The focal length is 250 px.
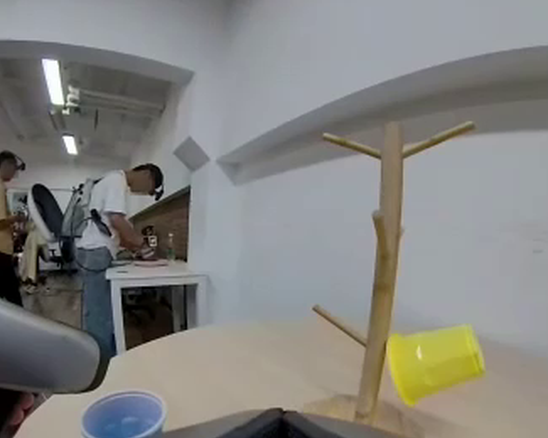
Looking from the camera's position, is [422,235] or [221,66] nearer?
[422,235]

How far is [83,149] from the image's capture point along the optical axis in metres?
4.875

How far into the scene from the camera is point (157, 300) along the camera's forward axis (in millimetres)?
3096

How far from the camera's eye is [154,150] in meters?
3.751

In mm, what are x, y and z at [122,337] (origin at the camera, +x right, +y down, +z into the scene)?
(-843, 613, 1166)

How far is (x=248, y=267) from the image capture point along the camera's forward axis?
5.060ft

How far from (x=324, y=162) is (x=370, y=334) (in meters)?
0.981

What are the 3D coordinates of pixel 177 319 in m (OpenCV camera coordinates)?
(-0.868, 0.864, 2.056)

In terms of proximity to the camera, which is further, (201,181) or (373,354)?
(201,181)

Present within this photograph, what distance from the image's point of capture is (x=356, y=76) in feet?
2.734

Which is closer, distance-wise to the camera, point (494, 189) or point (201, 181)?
point (494, 189)

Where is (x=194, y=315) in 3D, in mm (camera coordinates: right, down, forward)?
(-542, 637, 1581)

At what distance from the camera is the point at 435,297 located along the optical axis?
0.674m

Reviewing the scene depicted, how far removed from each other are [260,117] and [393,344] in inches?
50.59

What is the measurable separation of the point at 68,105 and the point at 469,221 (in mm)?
4605

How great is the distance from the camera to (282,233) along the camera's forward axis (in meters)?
1.310

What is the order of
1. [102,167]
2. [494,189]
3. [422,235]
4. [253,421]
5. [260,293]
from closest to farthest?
[253,421] < [494,189] < [422,235] < [260,293] < [102,167]

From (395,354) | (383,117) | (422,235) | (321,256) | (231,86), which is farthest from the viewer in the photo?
(231,86)

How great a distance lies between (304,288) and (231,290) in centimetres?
69.6

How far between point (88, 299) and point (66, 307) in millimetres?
2277

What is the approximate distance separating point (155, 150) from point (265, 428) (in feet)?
13.538

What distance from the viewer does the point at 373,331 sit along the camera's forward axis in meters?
0.220

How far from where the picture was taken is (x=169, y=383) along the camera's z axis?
318 millimetres
